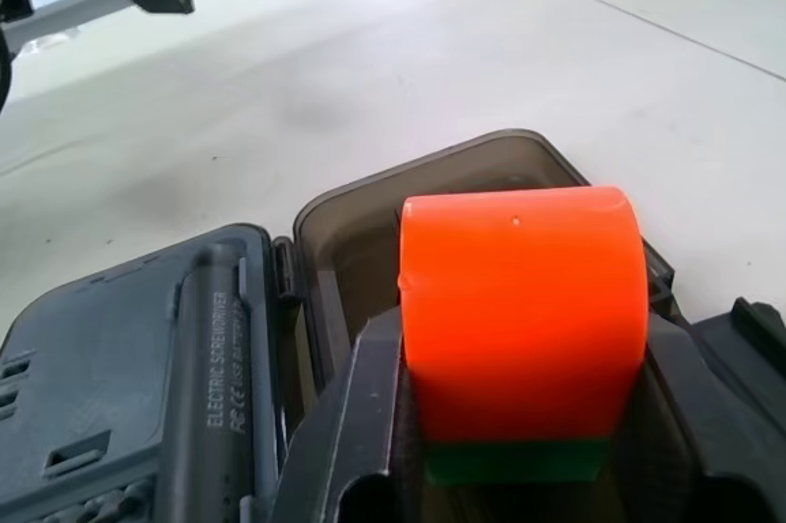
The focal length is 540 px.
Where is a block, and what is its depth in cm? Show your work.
Location: (523, 312)
Endpoints: (403, 342), (647, 330)
Apparent span = sqrt((647 - 403)**2 + (342 - 330)**2) = 244 px
Physical span ~ 3.1 cm
Distance = focal length * physical span / apparent span = 540 * 3.1 / 244 = 6.9 cm
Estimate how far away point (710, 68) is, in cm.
21.4
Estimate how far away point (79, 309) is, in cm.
15.3
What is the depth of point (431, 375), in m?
0.070
